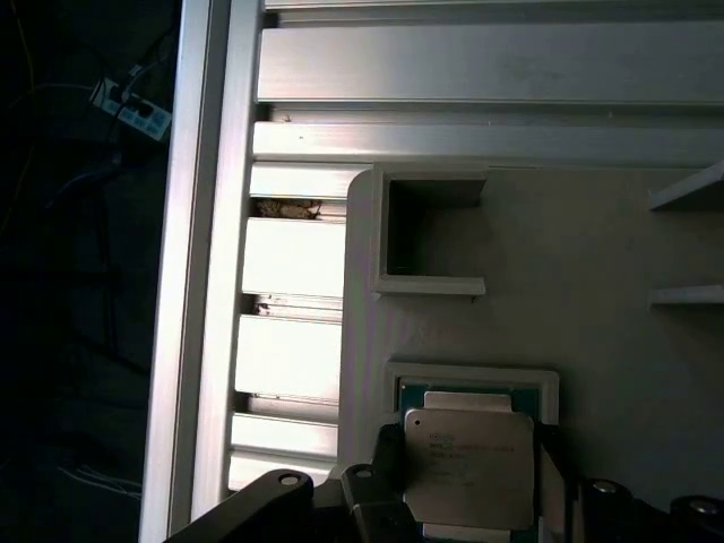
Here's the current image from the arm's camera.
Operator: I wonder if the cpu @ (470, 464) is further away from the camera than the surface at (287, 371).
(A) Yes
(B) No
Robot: B
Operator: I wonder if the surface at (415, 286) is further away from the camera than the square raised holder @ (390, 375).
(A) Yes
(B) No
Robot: B
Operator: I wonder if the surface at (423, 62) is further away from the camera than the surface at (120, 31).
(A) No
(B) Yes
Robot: A
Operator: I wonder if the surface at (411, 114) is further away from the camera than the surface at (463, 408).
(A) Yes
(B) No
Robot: A
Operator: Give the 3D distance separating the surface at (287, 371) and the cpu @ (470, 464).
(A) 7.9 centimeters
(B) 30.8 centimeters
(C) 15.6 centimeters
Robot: A
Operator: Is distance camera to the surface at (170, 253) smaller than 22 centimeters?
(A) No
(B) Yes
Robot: B
